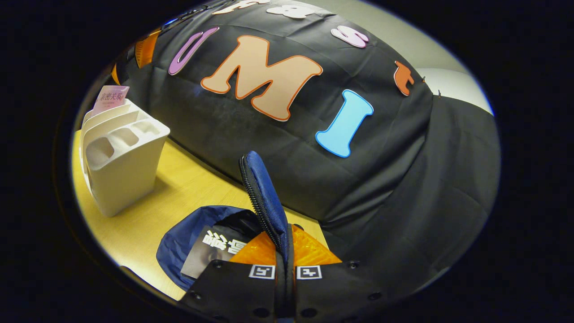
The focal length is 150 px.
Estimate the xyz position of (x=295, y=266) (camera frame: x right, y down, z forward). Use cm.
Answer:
(0.5, 6.7, 6.4)

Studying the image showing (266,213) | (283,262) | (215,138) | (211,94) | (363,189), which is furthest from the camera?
(363,189)

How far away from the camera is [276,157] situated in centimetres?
54.4

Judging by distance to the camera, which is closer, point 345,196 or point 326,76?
point 326,76

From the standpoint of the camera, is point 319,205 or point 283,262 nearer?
point 283,262

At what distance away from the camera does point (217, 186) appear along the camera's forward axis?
0.504m

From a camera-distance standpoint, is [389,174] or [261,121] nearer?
[261,121]

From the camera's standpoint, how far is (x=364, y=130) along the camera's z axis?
0.521 m

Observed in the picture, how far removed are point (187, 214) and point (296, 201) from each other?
1.519 ft

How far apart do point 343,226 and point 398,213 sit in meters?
0.317

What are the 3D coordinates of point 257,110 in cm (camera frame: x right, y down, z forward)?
(-10.6, -22.3, 47.1)

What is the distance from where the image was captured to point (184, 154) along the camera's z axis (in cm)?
53.2

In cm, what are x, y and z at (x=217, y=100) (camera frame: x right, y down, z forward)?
(-26.3, -27.9, 44.2)

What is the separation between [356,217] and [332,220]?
0.129 meters

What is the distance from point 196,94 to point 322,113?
1.650 ft

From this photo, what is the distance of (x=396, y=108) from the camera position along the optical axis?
500 mm

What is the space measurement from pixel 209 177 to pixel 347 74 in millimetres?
750

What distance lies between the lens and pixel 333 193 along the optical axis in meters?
0.613

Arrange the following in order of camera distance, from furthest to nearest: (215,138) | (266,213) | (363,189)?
1. (363,189)
2. (215,138)
3. (266,213)

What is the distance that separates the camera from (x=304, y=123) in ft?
1.641

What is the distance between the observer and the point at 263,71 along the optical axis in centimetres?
39.3

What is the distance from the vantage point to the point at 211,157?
0.553 m

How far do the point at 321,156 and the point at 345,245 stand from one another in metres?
0.636
